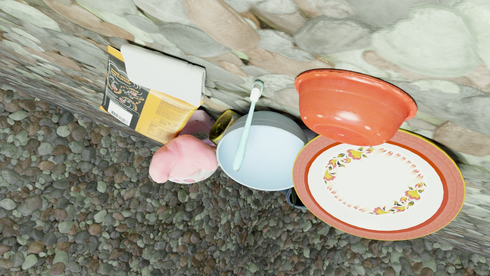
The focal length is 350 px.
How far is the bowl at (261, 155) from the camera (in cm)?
56.9
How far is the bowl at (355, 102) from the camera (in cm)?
37.7
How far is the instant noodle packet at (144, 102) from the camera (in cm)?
62.1
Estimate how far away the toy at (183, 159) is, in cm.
70.1
